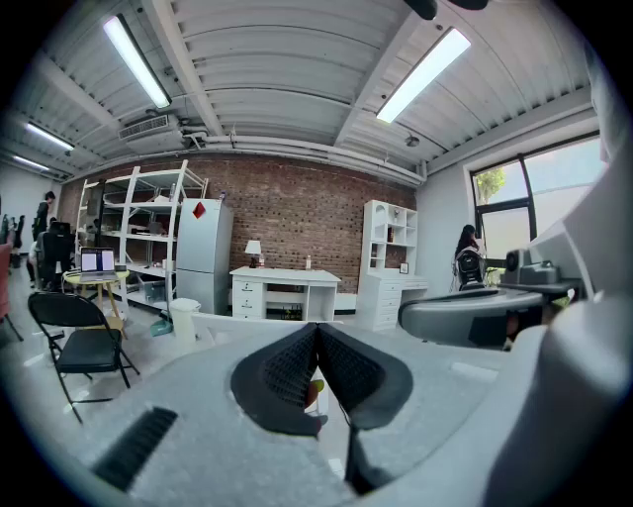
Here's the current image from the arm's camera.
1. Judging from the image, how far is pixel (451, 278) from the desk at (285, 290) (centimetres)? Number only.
256
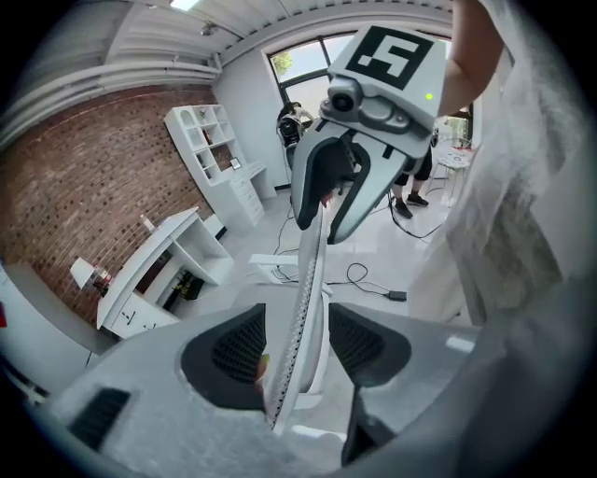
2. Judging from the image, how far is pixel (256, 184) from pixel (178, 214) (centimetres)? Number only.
160
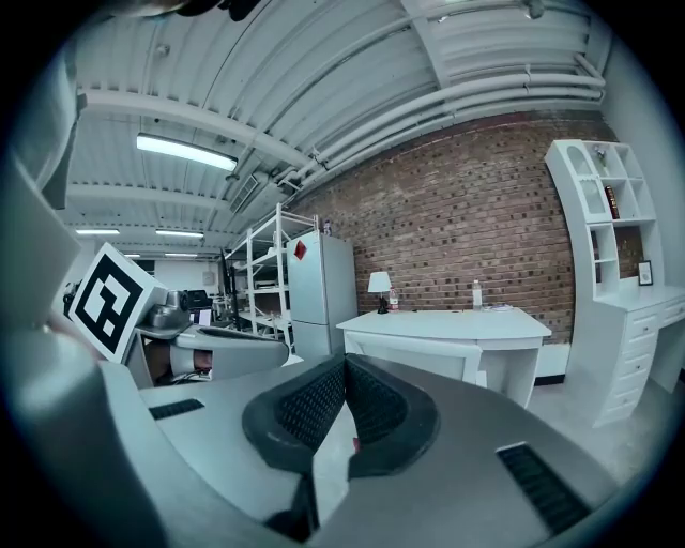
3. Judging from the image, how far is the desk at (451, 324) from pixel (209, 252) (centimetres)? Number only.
632
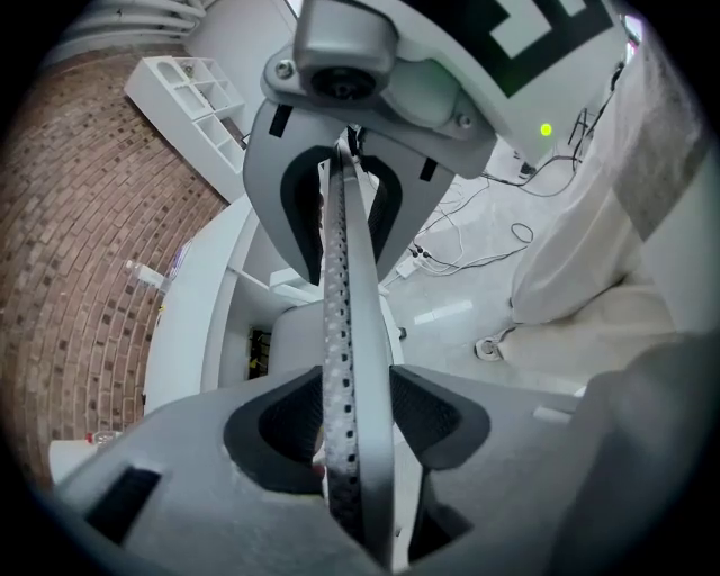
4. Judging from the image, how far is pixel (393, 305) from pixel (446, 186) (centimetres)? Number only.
91
